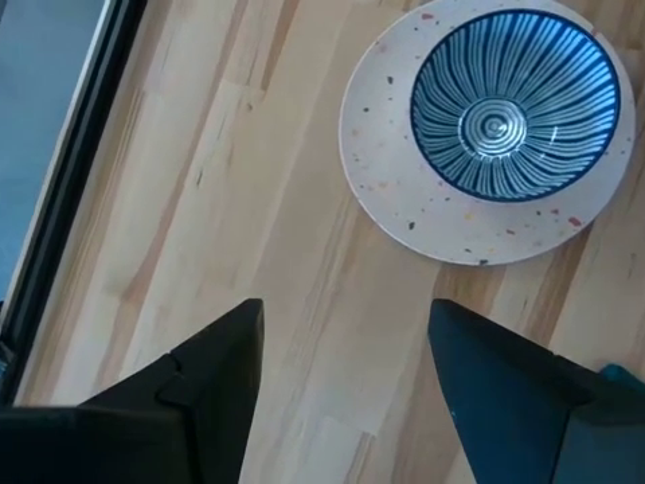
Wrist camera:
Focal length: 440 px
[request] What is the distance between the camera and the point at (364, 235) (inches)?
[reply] 13.3in
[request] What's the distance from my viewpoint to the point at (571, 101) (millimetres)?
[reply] 265mm
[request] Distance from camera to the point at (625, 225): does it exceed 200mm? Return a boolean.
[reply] true
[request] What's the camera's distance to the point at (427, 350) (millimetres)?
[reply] 323mm
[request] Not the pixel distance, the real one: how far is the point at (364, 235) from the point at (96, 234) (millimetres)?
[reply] 241mm
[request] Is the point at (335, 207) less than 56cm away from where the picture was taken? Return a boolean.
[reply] true
